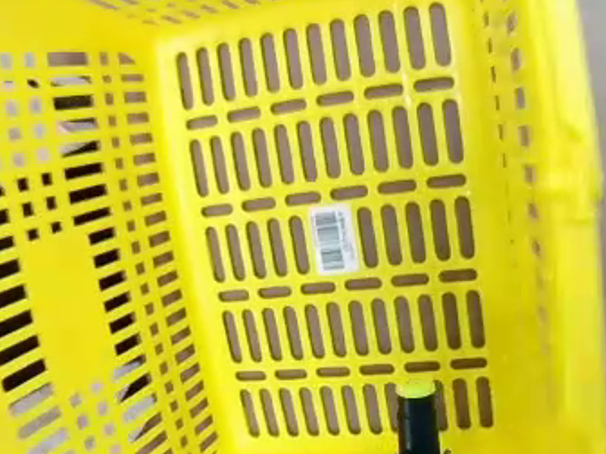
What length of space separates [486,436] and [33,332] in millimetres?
260

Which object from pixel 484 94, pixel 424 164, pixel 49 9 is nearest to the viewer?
pixel 49 9

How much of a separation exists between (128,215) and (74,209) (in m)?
0.042

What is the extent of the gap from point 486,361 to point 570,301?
0.203 meters

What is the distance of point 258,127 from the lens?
0.376 m

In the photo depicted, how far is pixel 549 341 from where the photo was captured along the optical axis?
7.45 inches

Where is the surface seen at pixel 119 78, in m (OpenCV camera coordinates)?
(-0.105, -0.085, 0.357)

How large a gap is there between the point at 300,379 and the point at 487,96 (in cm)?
20.3

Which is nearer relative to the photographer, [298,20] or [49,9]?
[49,9]

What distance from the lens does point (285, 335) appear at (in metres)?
0.394

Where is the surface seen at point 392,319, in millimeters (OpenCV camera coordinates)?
(51, 53, 371)

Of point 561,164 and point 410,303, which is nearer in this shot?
point 561,164

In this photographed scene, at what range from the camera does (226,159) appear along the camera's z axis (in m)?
0.386

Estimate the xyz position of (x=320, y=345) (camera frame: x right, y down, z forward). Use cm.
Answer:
(1.0, 7.1, 38.8)

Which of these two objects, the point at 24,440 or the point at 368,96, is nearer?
the point at 24,440

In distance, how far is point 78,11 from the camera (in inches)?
12.15

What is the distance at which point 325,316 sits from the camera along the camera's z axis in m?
0.383

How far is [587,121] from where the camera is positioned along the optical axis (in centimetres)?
15.0

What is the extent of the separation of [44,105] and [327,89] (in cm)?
15.2

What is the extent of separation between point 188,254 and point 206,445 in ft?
0.396

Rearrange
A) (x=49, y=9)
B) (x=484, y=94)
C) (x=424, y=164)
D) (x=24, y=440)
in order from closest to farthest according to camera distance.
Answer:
(x=24, y=440) < (x=49, y=9) < (x=484, y=94) < (x=424, y=164)

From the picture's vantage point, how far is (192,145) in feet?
1.293

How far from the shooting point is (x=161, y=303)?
1.250 ft
